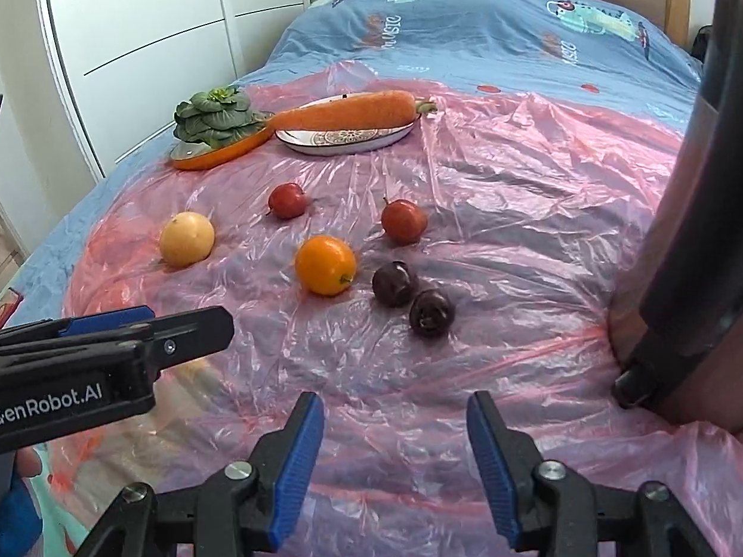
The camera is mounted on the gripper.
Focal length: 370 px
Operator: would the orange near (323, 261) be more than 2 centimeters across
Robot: yes
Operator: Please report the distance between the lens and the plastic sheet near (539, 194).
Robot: Depth: 28.1 centimeters.
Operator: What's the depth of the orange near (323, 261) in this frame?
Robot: The depth is 23.5 centimeters.
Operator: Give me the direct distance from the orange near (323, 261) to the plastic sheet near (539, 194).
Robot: Just about 18.6 centimeters.
